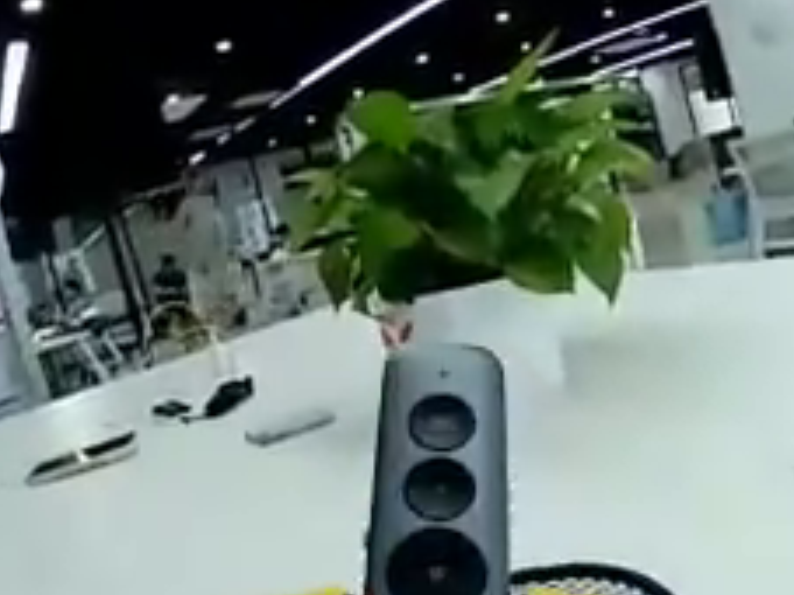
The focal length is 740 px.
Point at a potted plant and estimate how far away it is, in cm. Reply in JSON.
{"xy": [466, 208], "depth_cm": 65.1}
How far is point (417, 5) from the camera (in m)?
5.112
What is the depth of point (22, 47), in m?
4.061
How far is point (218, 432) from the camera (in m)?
0.918
